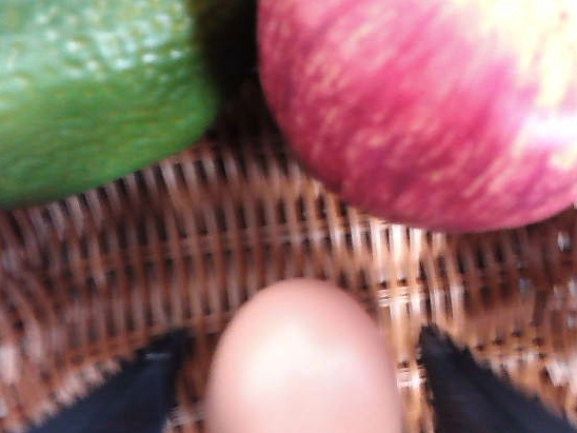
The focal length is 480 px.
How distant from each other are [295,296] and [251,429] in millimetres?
27

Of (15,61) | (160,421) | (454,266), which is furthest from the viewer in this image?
(454,266)

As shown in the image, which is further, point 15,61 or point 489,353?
point 489,353

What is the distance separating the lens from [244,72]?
98mm

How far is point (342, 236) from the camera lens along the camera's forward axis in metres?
0.124

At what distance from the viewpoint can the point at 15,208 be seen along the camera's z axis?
3.86 inches

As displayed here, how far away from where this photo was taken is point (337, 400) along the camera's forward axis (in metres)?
0.091

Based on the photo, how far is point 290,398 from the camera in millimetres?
91

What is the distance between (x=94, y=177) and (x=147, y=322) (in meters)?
0.049

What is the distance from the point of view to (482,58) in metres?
0.051

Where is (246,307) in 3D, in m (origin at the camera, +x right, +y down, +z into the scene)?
(-0.009, 0.020, 0.104)

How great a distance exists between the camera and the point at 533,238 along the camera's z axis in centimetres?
12.1

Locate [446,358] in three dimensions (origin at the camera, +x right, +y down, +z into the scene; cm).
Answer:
(3.4, 3.1, 10.3)

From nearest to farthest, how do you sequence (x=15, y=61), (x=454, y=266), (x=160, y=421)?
(x=15, y=61) → (x=160, y=421) → (x=454, y=266)

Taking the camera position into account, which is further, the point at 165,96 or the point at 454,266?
the point at 454,266

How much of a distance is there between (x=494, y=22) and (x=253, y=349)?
2.78 inches

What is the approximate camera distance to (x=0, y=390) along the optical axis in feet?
0.384

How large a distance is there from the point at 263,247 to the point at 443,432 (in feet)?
0.198

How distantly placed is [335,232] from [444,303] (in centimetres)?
3.5

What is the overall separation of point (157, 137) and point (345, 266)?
0.059 meters

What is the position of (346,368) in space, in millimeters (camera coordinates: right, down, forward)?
(12, 30, 93)

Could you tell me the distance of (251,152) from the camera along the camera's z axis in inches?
4.84
